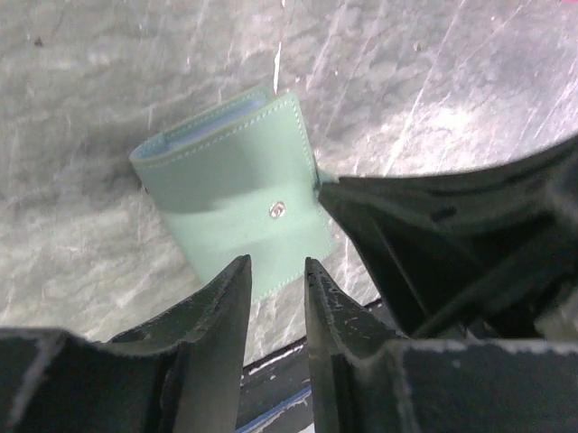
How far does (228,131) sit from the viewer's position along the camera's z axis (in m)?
0.164

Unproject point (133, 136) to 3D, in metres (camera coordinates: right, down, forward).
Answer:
(-0.067, -0.034, 0.167)

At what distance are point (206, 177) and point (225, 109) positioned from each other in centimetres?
4.0

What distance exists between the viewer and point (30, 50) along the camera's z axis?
133 millimetres

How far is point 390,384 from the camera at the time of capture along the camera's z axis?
0.036 meters

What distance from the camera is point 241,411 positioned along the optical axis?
12.03 inches

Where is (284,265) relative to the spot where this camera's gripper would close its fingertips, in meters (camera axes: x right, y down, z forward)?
(0.002, 0.009, 0.070)

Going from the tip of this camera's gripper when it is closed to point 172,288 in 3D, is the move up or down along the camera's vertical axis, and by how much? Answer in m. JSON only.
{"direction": "down", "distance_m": 0.021}

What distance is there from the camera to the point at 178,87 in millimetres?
171

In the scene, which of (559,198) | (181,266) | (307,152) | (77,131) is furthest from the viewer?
(181,266)

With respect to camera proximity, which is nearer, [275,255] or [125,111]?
[125,111]

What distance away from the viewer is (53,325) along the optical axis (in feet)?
0.587

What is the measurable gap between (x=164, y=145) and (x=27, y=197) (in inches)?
2.24

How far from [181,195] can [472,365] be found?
15.2cm

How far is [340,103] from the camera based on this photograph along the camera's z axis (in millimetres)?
238

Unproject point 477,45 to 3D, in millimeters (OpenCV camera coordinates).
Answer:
(150, -137, 308)

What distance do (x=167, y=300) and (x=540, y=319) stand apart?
0.177 meters

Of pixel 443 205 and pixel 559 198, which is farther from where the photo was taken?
pixel 443 205

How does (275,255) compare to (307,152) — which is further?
(275,255)

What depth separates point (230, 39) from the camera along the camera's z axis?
6.97 inches

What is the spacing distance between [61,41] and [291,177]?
106 mm

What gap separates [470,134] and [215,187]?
284 mm

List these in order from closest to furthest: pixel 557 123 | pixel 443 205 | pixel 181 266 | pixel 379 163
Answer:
pixel 443 205
pixel 181 266
pixel 379 163
pixel 557 123

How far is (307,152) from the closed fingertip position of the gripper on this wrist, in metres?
0.064

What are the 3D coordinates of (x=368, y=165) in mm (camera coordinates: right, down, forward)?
(57, -37, 280)

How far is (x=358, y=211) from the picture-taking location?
0.171 metres

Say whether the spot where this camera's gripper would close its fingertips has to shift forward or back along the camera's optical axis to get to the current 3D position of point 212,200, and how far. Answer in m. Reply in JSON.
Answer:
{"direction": "forward", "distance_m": 0.027}
